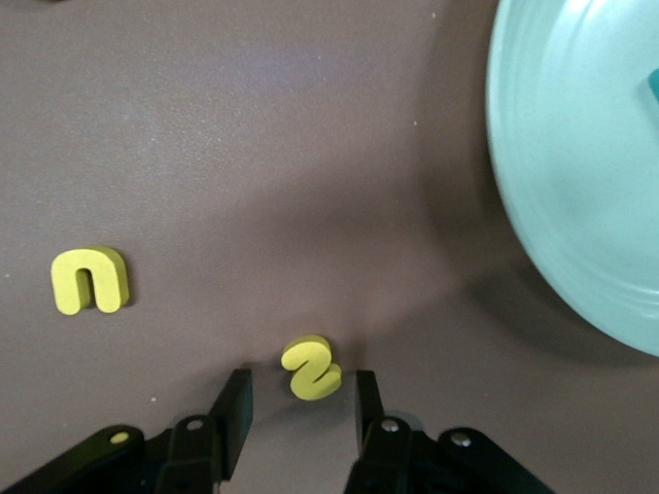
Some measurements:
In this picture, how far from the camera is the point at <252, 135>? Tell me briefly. 14.6 cm, roughly.
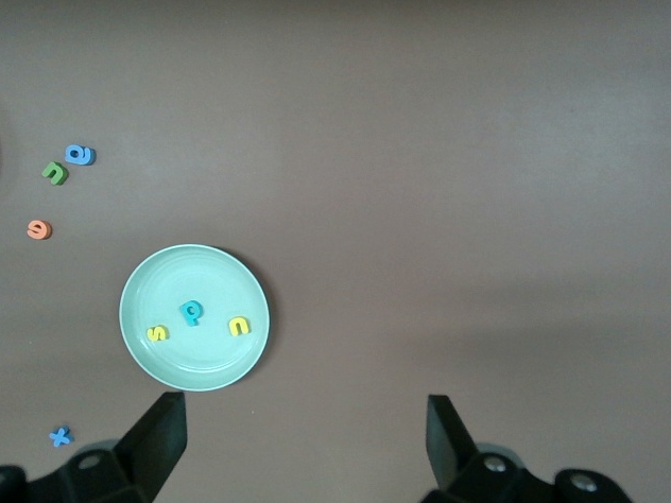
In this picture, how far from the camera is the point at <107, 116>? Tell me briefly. 53.7 cm, roughly.
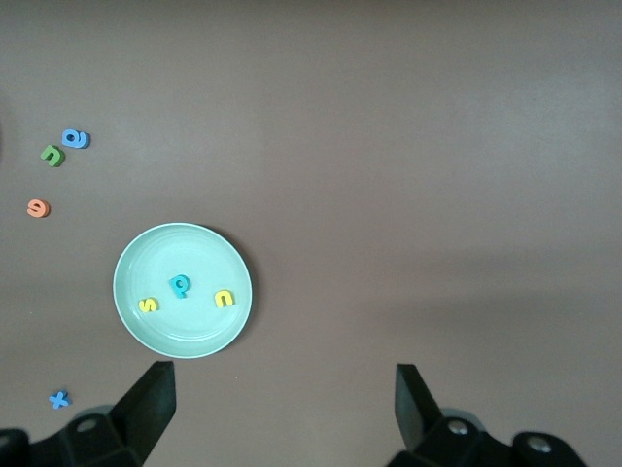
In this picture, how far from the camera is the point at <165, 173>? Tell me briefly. 53.5 cm, roughly.
